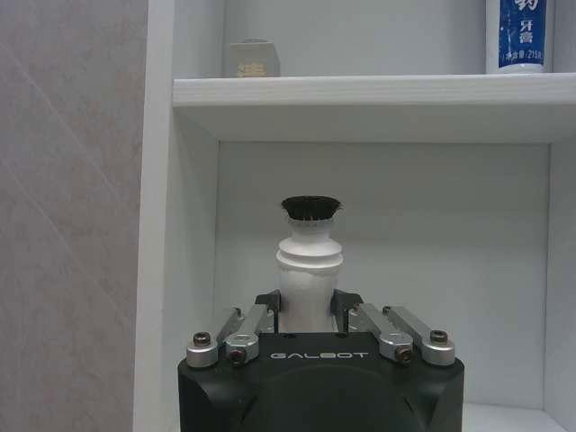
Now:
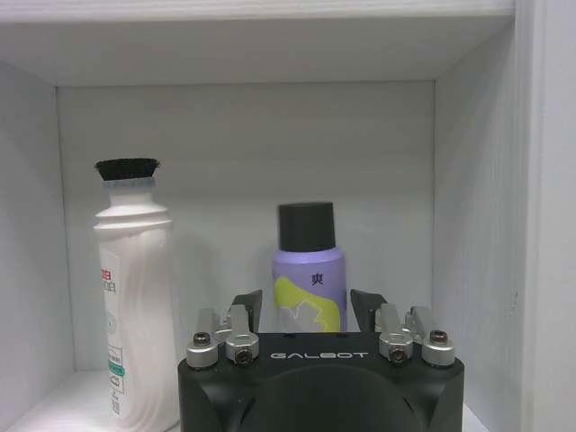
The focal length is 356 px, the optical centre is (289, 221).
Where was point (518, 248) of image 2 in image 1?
out of view
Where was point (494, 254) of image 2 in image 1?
out of view
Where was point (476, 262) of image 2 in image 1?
out of view
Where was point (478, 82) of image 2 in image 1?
out of view
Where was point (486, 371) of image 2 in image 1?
out of view
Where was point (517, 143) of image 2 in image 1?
out of view
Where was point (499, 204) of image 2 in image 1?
out of view
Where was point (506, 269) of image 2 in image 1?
out of view
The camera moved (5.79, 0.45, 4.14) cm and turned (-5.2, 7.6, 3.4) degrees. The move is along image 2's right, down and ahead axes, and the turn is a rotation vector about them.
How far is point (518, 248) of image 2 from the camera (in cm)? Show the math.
Same point in image 1: out of view, so can't triangulate
Depth by eye ≈ 16.7 cm
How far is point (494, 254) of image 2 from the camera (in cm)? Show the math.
Same point in image 1: out of view, so can't triangulate
Depth by eye ≈ 18.9 cm
